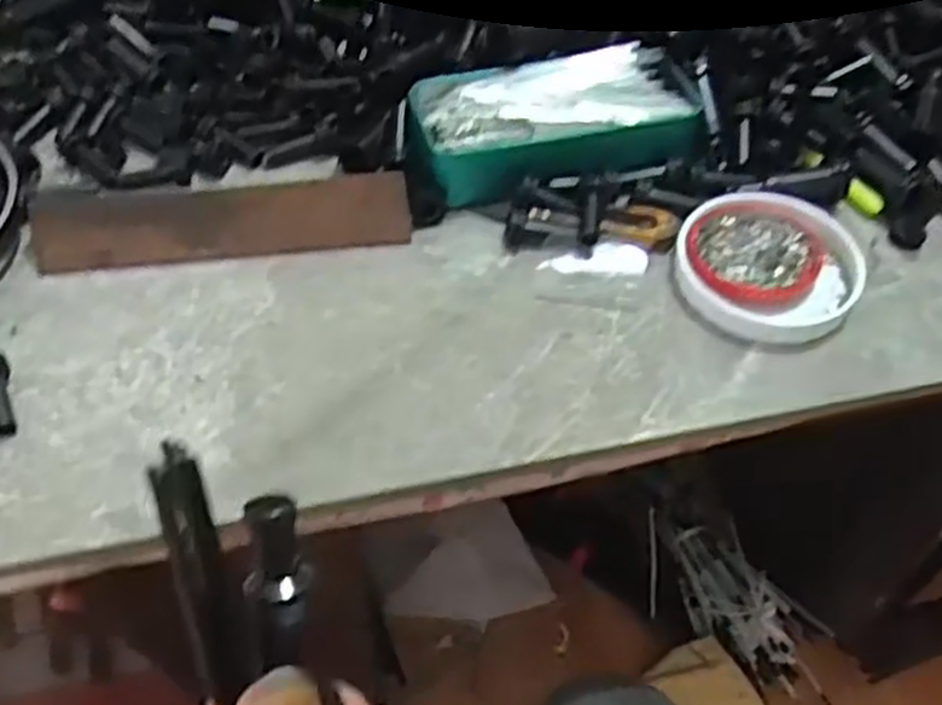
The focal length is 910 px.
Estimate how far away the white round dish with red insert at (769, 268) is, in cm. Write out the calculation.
Endpoints: (673, 268), (867, 268)
Actual size ~ 9.7 cm
Size in pixels = 867 - 673 = 194 px
Distance = focal length * actual size / size in pixels = 910 * 9.7 / 194 = 45.5 cm
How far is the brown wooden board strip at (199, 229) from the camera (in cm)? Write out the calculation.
Endpoints: (30, 234), (407, 201)
Actual size ~ 18.8 cm
Size in pixels = sqrt((407 - 30)**2 + (234 - 201)**2) = 378 px
Distance = focal length * actual size / size in pixels = 910 * 18.8 / 378 = 45.3 cm
